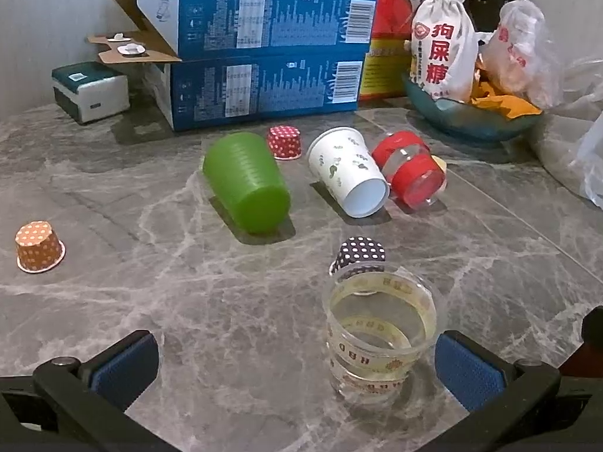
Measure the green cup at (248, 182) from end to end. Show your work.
Real size ≈ 10.3 cm
Edge pixels: (223, 137), (274, 229)
Apparent size = √((274 − 223)² + (229 − 137)²) = 105 px
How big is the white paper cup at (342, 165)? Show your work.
Real size ≈ 9.9 cm
Edge pixels: (325, 132), (369, 215)
Apparent size = √((369 − 325)² + (215 − 132)²) = 94 px
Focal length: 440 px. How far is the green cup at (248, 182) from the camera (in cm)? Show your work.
Depth = focal length × real size ÷ apparent size = 440 × 10.3 ÷ 105 = 43.2 cm
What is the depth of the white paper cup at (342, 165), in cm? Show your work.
Depth = focal length × real size ÷ apparent size = 440 × 9.9 ÷ 94 = 46.3 cm
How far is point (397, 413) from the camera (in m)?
0.273
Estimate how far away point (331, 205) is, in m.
0.466
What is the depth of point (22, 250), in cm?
33.3
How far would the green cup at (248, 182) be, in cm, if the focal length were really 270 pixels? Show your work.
Depth = focal length × real size ÷ apparent size = 270 × 10.3 ÷ 105 = 26.5 cm
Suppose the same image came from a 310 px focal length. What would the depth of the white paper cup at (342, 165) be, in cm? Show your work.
Depth = focal length × real size ÷ apparent size = 310 × 9.9 ÷ 94 = 32.6 cm
